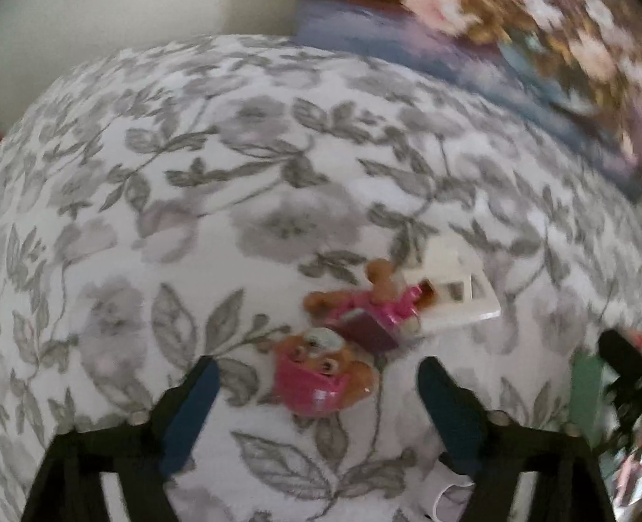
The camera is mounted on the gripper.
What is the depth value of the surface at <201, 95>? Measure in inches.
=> Estimated at 8.8 in.
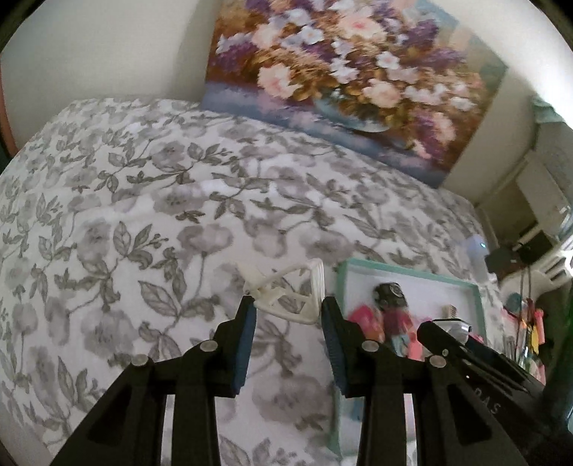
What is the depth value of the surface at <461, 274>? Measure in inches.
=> Estimated at 13.9 in.
